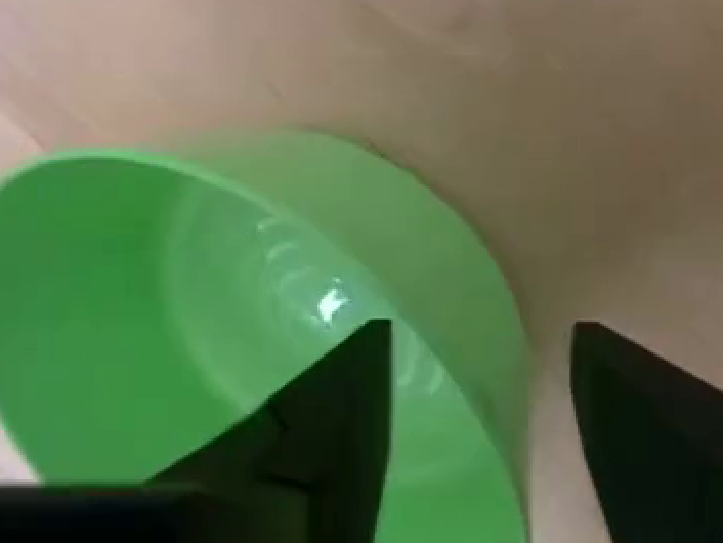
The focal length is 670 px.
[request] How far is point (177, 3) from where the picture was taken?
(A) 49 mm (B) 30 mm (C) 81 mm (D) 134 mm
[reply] D
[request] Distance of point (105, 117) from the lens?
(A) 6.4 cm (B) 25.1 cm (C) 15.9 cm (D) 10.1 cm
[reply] C
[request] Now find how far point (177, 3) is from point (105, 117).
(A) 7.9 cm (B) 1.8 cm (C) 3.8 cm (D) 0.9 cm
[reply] C
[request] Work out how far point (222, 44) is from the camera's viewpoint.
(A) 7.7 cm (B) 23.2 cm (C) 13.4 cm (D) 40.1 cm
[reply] C
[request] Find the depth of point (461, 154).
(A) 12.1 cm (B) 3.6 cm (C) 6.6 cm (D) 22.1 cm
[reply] A
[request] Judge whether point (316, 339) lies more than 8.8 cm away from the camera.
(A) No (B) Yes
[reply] B
